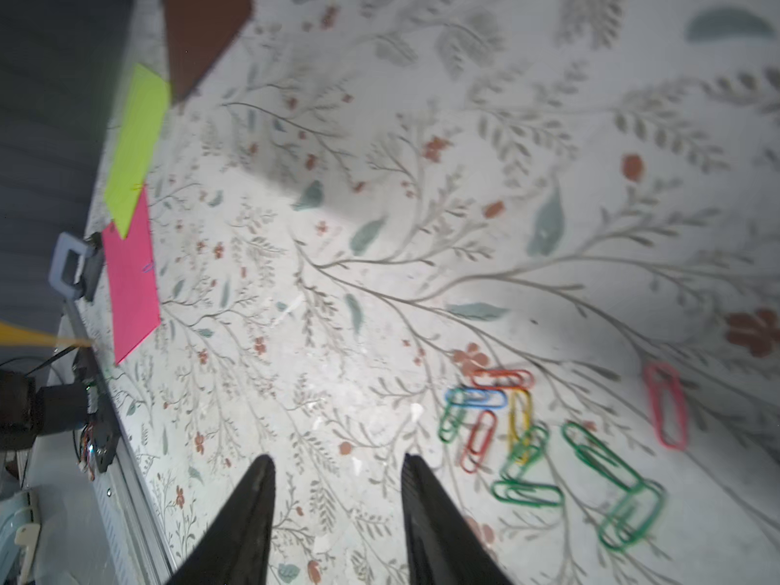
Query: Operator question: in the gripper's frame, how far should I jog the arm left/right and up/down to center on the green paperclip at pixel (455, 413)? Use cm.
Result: Right by 5.4 cm and down by 3.4 cm
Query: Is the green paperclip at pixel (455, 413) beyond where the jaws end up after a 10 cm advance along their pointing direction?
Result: No
